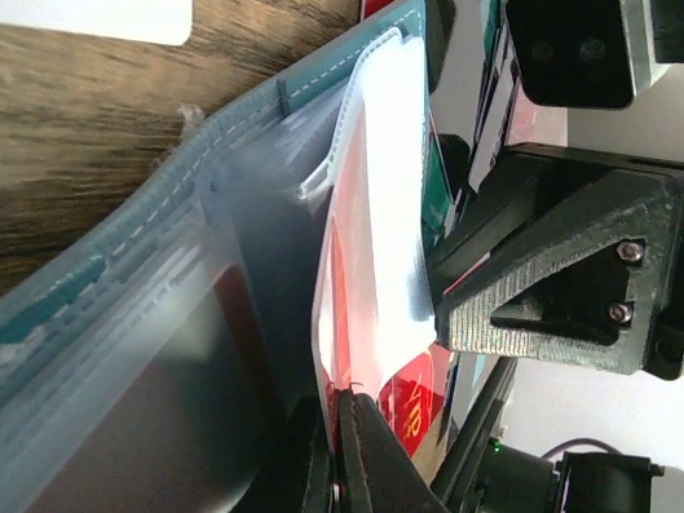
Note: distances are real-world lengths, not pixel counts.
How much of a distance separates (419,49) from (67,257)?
0.088 meters

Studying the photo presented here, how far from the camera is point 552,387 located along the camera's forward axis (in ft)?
2.475

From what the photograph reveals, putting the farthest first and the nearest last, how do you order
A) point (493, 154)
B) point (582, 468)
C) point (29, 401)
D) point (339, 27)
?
1. point (582, 468)
2. point (493, 154)
3. point (339, 27)
4. point (29, 401)

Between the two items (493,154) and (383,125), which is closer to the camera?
(383,125)

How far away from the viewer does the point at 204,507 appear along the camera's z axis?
76mm

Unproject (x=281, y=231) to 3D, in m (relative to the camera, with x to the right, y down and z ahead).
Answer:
(-0.009, -0.004, 0.079)

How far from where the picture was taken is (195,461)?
0.234 ft

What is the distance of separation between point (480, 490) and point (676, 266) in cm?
36.1

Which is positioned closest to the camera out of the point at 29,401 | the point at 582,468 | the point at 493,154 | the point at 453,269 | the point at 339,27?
the point at 29,401

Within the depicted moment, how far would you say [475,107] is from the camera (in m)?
0.196

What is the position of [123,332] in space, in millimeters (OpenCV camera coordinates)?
(-25, 9, 57)

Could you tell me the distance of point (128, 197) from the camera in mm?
62

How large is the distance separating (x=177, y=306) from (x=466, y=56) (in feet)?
0.488

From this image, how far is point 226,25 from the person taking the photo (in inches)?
2.78

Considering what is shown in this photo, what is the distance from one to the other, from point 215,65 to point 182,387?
0.146 feet

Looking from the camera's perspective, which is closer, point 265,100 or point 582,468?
point 265,100

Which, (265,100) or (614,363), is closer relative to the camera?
(265,100)

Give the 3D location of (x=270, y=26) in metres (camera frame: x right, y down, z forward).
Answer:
(-0.011, -0.037, 0.080)

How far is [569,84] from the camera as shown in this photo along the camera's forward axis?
0.168 m

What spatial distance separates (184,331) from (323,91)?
0.045m

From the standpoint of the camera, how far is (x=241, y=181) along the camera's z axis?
2.73 inches

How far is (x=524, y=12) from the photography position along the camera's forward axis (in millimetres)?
164

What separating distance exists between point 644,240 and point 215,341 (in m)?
0.129
